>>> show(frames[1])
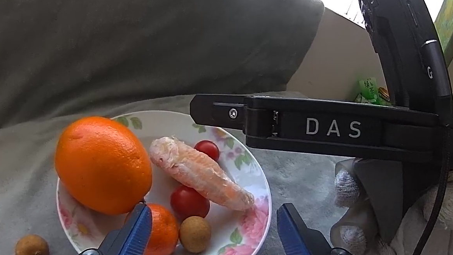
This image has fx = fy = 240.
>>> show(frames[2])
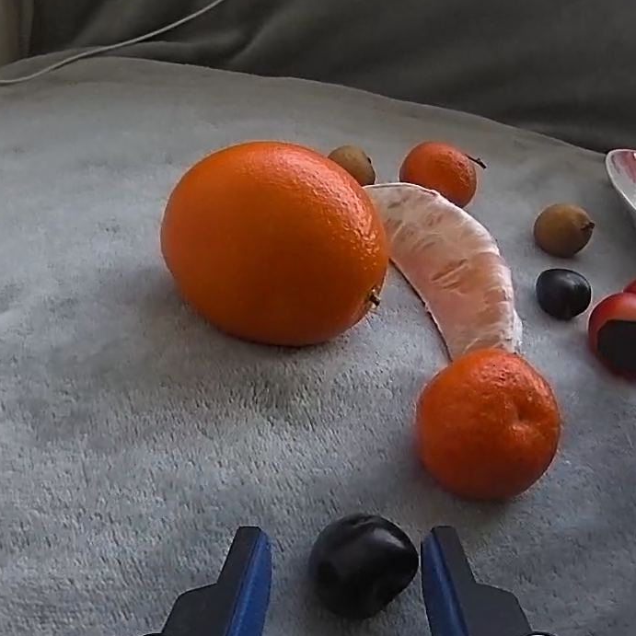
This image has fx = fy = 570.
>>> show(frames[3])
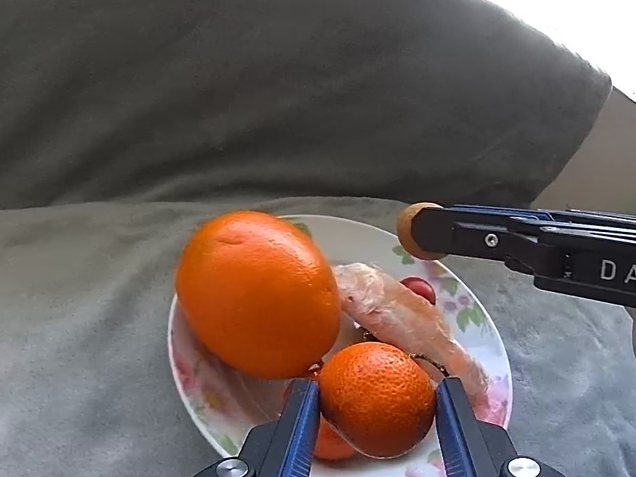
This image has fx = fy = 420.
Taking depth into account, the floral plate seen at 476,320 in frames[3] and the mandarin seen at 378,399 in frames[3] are 15.0 centimetres apart.
